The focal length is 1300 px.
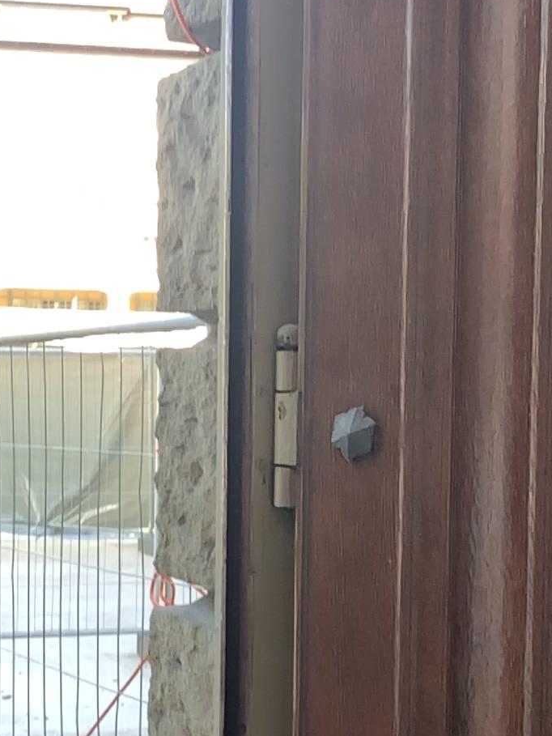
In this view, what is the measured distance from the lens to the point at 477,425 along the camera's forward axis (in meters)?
1.46

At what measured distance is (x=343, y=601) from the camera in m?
1.55

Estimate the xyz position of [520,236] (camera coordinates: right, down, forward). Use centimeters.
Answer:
(27, -14, 143)

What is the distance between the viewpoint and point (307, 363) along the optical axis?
5.22 feet

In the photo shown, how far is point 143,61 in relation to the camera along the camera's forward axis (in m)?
2.51

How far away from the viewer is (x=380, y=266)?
1.53 m

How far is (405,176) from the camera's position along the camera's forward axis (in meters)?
1.52

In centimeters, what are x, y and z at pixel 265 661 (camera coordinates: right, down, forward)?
(-1, 38, 164)

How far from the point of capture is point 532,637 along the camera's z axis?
4.63 ft

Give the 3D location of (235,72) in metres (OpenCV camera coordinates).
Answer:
(-0.05, -0.38, 1.70)

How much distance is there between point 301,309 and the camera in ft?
5.25

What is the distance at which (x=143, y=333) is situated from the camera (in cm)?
251
